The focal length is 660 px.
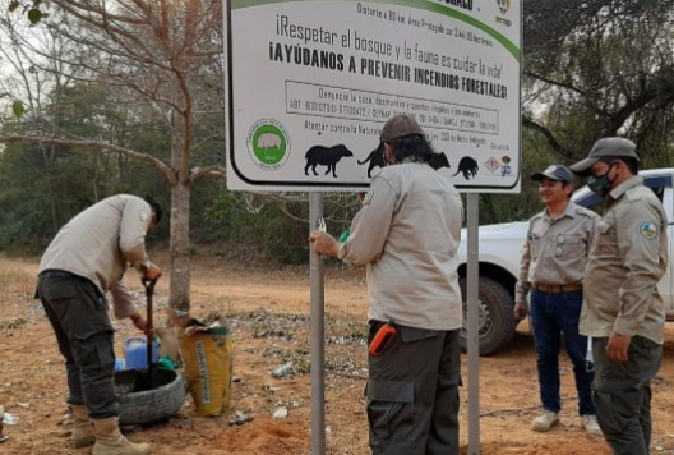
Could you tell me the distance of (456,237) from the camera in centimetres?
300

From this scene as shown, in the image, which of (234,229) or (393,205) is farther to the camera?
(234,229)

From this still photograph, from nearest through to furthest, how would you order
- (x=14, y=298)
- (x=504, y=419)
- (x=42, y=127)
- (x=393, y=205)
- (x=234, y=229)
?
(x=393, y=205) → (x=504, y=419) → (x=42, y=127) → (x=14, y=298) → (x=234, y=229)

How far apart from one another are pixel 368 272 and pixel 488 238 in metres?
4.16

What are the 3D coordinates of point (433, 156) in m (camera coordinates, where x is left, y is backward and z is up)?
(-0.45, -3.08, 0.33)

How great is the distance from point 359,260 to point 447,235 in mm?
423

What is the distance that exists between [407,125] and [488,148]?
1.16 meters

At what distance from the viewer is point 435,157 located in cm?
355

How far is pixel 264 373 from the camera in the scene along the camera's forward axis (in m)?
5.91

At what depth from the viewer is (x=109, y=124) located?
1957 centimetres

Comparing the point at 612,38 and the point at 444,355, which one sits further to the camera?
the point at 612,38

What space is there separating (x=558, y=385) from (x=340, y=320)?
436 centimetres

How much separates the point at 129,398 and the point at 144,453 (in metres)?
0.45

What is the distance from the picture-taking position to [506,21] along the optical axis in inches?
161

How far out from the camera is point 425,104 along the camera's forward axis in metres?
3.55

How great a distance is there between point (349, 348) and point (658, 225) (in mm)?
4301

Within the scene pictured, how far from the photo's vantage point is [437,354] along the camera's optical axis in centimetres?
287

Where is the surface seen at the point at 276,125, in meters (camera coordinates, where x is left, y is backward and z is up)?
(0.26, -2.86, 0.44)

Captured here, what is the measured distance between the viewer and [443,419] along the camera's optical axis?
300 cm

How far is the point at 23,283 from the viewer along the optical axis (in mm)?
13416

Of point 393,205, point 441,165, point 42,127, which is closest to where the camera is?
point 393,205

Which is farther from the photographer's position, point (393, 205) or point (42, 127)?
point (42, 127)

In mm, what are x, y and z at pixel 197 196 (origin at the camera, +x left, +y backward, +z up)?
(4469, -21243, 1004)
